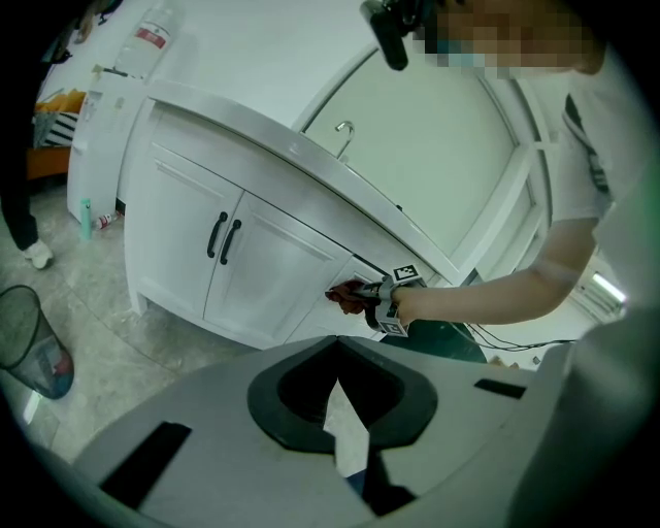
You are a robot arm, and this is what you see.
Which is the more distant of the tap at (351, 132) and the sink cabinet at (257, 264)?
The tap.

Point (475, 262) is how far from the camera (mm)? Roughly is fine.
~1179 mm.

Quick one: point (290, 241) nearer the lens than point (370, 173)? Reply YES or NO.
YES.

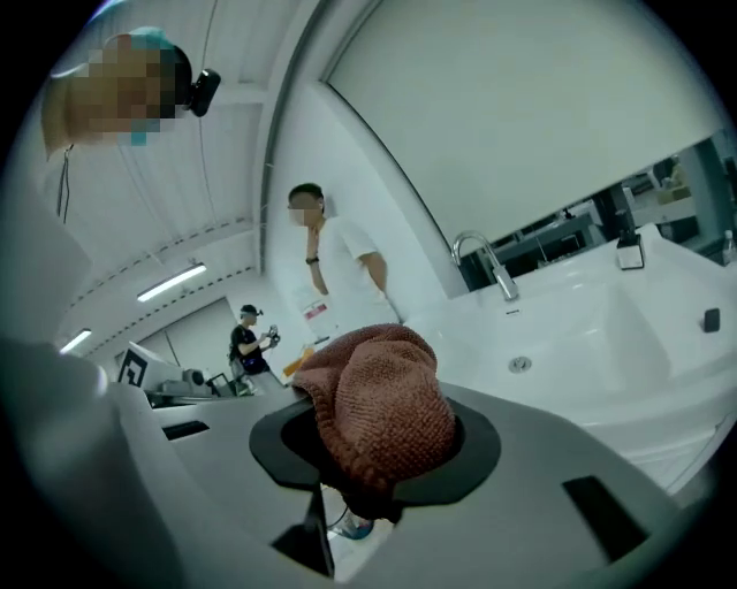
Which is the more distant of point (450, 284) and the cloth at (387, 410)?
Point (450, 284).

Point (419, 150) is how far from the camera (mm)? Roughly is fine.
~680 mm.

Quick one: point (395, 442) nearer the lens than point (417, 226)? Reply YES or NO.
YES.

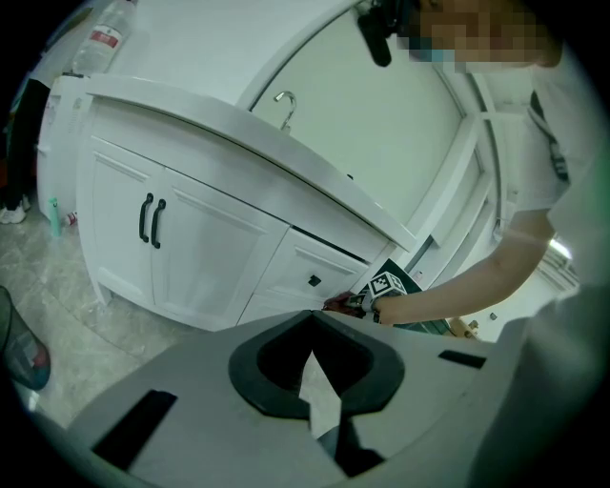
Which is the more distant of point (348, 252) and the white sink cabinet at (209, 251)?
Point (348, 252).

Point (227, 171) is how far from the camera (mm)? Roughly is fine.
~234 mm.

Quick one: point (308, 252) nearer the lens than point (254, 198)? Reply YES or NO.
NO.

